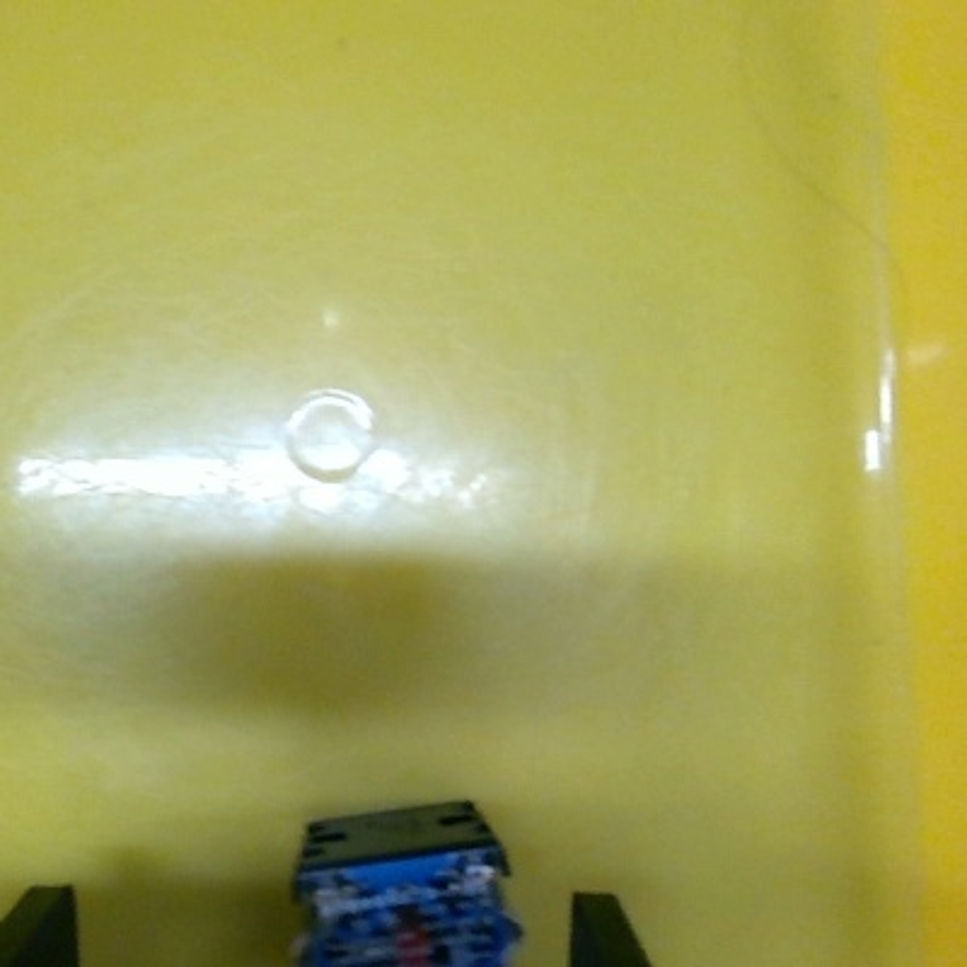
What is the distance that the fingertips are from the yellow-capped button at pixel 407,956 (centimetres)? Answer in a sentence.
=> The gap between the jaw tips and the yellow-capped button at pixel 407,956 is about 2.0 centimetres.
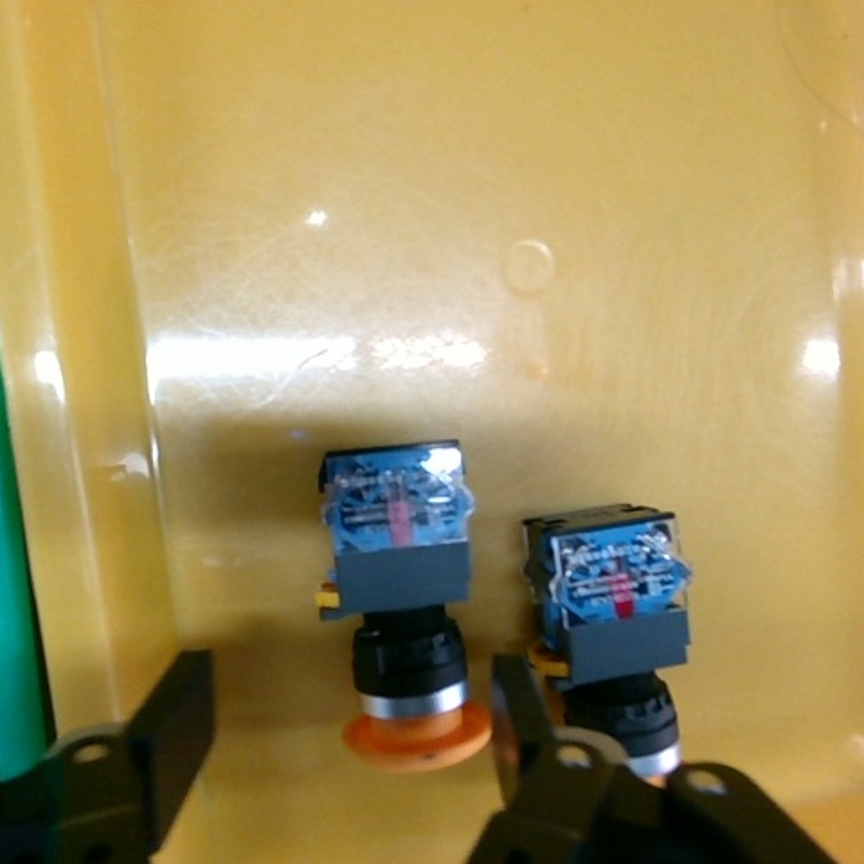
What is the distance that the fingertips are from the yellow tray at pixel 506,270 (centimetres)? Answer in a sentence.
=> The gap between the jaw tips and the yellow tray at pixel 506,270 is about 11.8 centimetres.
